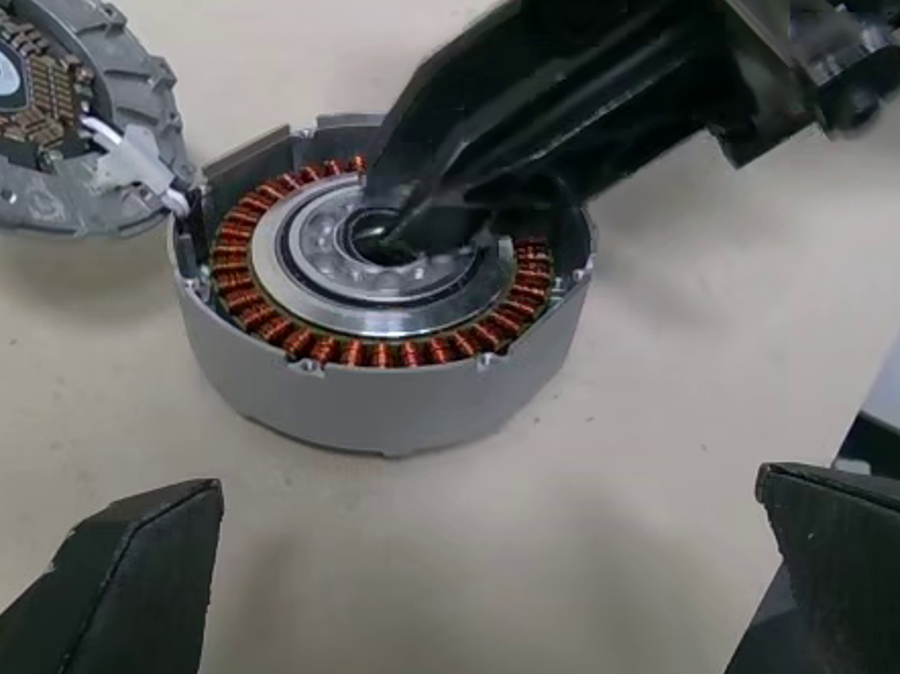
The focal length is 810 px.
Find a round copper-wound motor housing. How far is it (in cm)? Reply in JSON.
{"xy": [347, 353], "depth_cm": 15.5}
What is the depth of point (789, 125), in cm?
15.1
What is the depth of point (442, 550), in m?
0.15
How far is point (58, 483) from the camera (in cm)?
15.4
